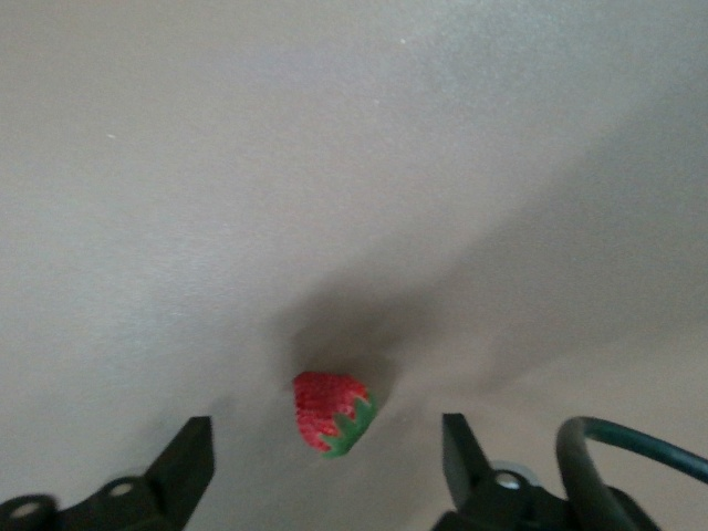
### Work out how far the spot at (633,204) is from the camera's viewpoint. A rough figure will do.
17 cm

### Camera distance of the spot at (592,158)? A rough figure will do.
16 cm

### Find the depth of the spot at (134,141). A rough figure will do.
17 cm

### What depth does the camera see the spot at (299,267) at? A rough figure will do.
18 cm

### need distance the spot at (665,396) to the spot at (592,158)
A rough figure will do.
11 cm

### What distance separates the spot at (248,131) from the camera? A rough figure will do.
17 cm

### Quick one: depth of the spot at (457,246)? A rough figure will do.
17 cm

